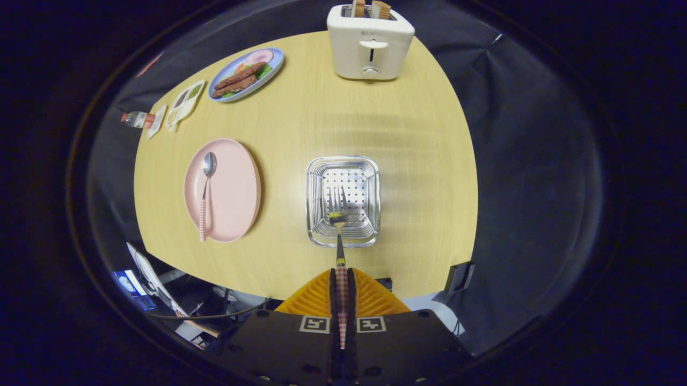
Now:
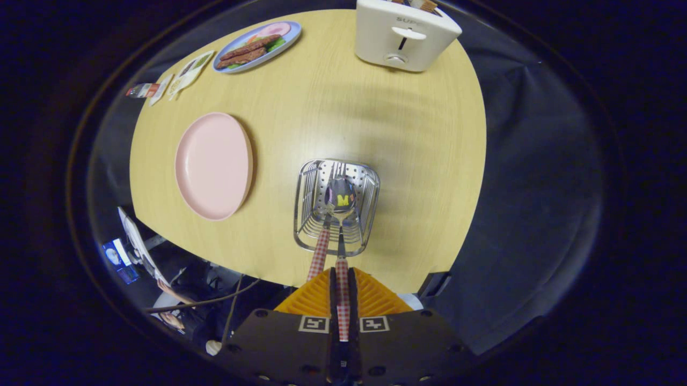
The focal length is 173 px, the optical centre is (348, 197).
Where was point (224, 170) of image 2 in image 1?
[233, 192]
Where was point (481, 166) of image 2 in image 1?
[472, 156]
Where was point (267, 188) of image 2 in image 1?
[276, 205]
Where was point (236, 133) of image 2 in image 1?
[242, 155]
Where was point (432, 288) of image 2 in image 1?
[459, 280]
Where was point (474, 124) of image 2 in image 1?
[454, 118]
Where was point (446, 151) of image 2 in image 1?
[435, 148]
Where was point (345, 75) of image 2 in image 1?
[331, 95]
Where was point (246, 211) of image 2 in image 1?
[257, 229]
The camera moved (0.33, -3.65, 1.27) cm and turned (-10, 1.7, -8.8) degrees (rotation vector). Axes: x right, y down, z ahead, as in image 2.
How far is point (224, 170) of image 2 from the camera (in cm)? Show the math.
Same point in image 1: (233, 192)
Lens distortion: too large to triangulate
Depth by eye ≈ 24.5 cm
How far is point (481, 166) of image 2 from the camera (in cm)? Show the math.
Same point in image 1: (472, 156)
Lens distortion: too large to triangulate
Depth by eye ≈ 25.4 cm
